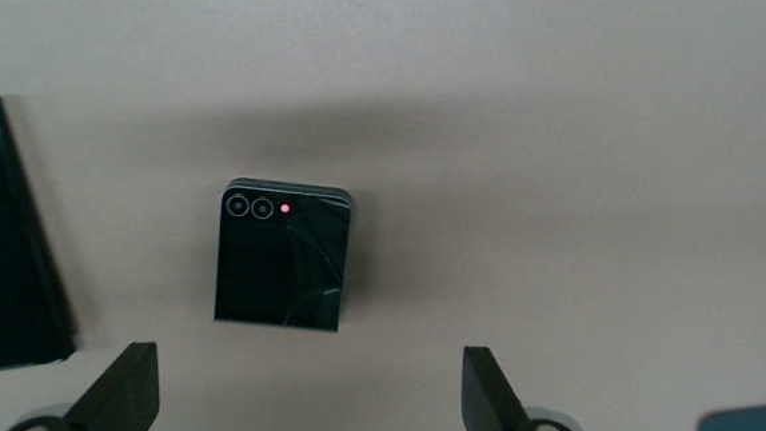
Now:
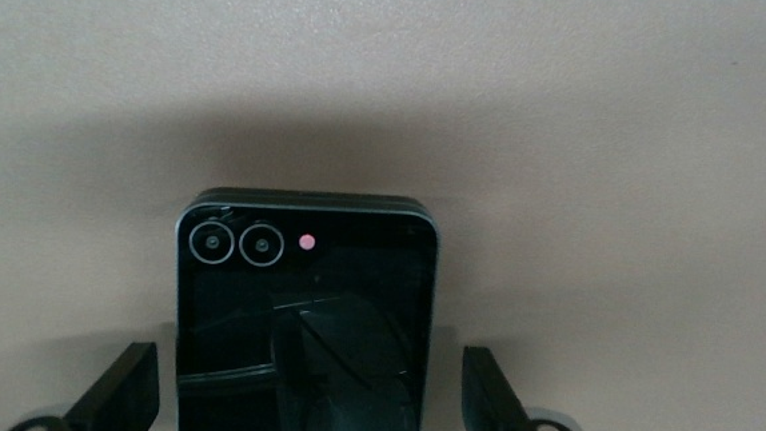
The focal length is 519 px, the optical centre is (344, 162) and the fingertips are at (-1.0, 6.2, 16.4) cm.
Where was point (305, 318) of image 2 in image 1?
[282, 245]
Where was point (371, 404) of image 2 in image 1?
[314, 292]
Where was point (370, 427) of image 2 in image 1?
[311, 306]
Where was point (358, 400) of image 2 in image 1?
[307, 291]
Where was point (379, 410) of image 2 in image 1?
[318, 296]
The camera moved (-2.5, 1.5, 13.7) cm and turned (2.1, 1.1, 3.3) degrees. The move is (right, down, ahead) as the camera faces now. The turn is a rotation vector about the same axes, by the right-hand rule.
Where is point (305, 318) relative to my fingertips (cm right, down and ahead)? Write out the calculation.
In image 1: (282, 245)
Lens distortion: small
Corrected for the turn = (282, 245) rotated by (-2.1, -1.1, -3.3) degrees = (277, 269)
Parallax in y = 269 - 318 = -49 px
Pixels from centre = 269 - 162 = 107 px
Depth = (focal length * move down - pixels from centre * move ahead) / parallax = (519 * 1.5 - 107 * 13.7) / (-49) = (778.5 - 1465.9) / (-49) = -687.4 / (-49) = 14.0 cm
Right of the camera = (x - centre x) * depth / focal length = (305 - 344) * 14.0 / 519 = -1.1 cm
Down from the camera = (y - centre y) * depth / focal length = (318 - 162) * 14.0 / 519 = 4.2 cm
Offset = (right, down, depth) - fingertips = (-1.1, 4.2, 14.0) - (-1.0, 6.2, 16.4) = (-0.1, -2.0, -2.4) cm
Between the fingers? no
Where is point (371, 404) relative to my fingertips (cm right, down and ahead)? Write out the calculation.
In image 1: (314, 292)
Lens distortion: small
Corrected for the turn = (314, 292) rotated by (-2.1, -1.1, -3.3) degrees = (312, 314)
Parallax in y = 314 - 404 = -90 px
Pixels from centre = 314 - 162 = 152 px
Depth = (focal length * move down - pixels from centre * move ahead) / parallax = (519 * 1.5 - 152 * 13.7) / (-90) = (778.5 - 2082.4) / (-90) = -1303.9 / (-90) = 14.5 cm
Right of the camera = (x - centre x) * depth / focal length = (371 - 344) * 14.5 / 519 = 0.8 cm
Down from the camera = (y - centre y) * depth / focal length = (404 - 162) * 14.5 / 519 = 6.8 cm
Offset = (right, down, depth) - fingertips = (0.8, 6.8, 14.5) - (-1.0, 6.2, 16.4) = (1.8, 0.6, -1.9) cm
Between the fingers? yes
